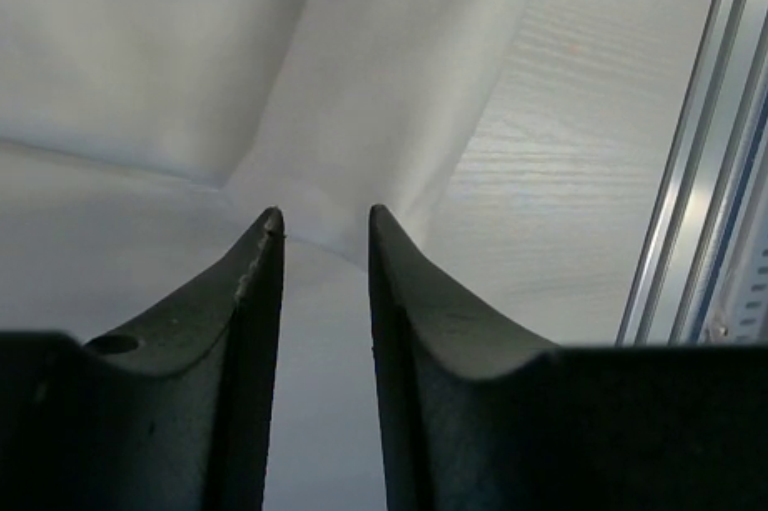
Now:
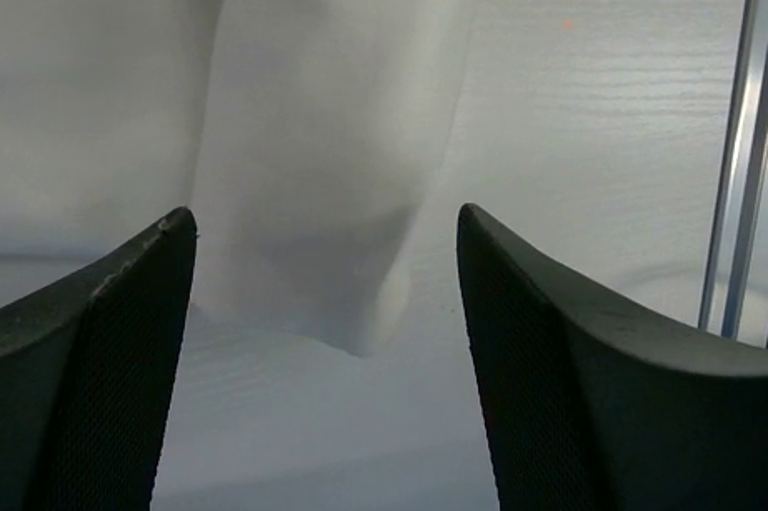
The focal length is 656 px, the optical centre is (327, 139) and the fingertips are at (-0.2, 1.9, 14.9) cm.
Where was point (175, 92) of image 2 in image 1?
[267, 31]
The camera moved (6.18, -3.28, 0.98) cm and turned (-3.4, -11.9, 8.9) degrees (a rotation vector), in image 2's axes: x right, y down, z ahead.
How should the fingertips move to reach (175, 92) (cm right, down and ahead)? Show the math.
Match in image 1: (267, 31)
Lens distortion: small
Without the rotation = (267, 31) rotated by (3.4, 11.9, -8.9) degrees = (384, -9)
Parallax in x = 384 - 175 = 209 px
Pixels from centre = 384 - 327 = 57 px
Depth = (focal length * move right - pixels from centre * move ahead) / parallax = (656 * 6.18 - 57 * 0.98) / 209 = (4054.08 - 55.86) / 209 = 3998.22 / 209 = 19.1 cm
Right of the camera = (x - centre x) * depth / focal length = (175 - 327) * 19.1 / 656 = -4.4 cm
Down from the camera = (y - centre y) * depth / focal length = (92 - 139) * 19.1 / 656 = -1.4 cm
Offset = (right, down, depth) - fingertips = (-4.4, -1.4, 19.1) - (-0.2, 1.9, 14.9) = (-4.2, -3.3, 4.2) cm
Between the fingers? no
